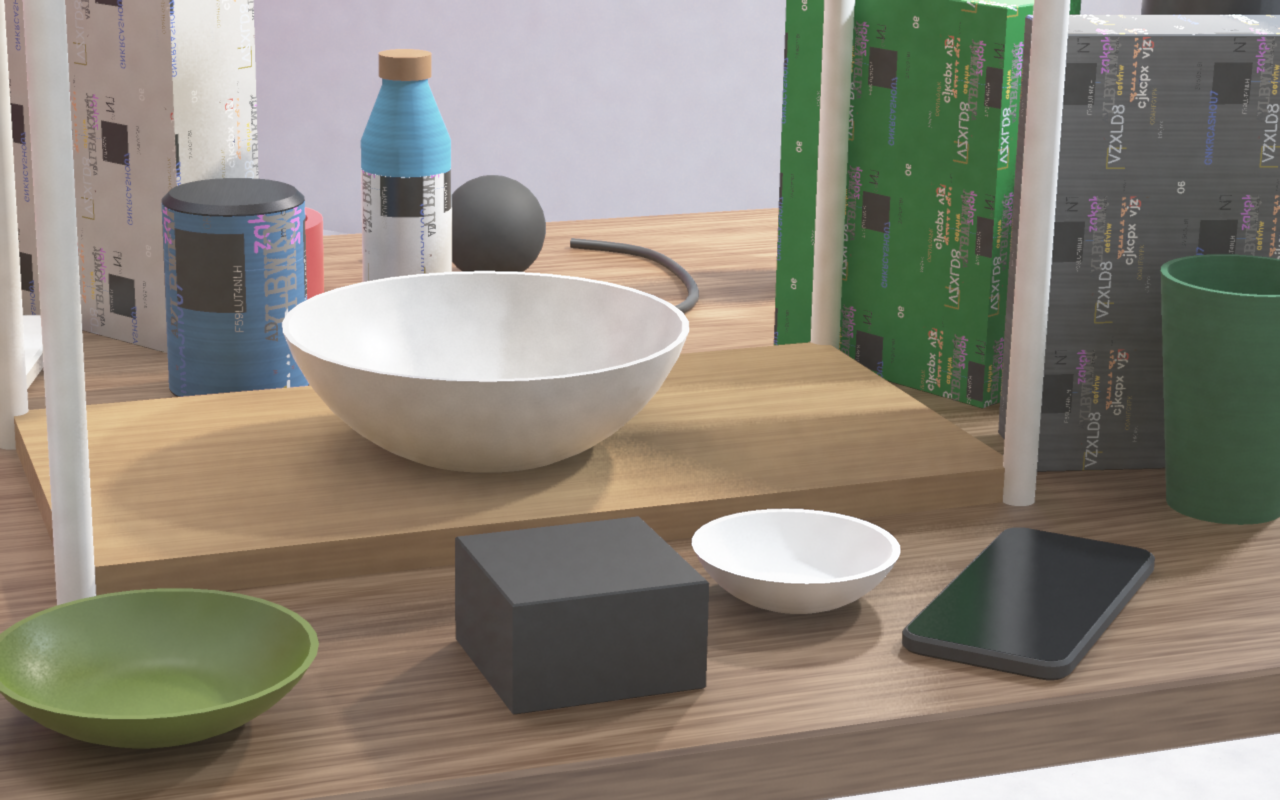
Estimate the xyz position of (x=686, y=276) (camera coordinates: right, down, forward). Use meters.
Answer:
(0.029, -0.078, 1.538)

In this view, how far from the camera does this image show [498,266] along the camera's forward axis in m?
1.515

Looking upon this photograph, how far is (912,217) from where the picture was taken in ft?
4.312

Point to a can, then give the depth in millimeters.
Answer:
(232, 284), 1254 millimeters

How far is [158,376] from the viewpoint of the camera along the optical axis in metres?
1.335

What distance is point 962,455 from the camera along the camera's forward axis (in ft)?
3.861

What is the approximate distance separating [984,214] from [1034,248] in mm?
158

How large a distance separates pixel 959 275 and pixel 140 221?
1.491 ft

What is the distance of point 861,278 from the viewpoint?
134.9cm

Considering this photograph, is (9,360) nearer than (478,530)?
No

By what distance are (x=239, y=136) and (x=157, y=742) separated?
0.568 metres

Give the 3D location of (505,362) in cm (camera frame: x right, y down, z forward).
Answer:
(-6.8, -1.9, 124.1)

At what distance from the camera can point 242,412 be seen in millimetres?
1220

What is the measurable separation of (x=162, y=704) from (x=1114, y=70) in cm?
53.7

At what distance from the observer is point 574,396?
3.572 feet

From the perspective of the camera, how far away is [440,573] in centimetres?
106.4

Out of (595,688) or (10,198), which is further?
(10,198)

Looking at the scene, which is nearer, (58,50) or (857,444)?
(58,50)
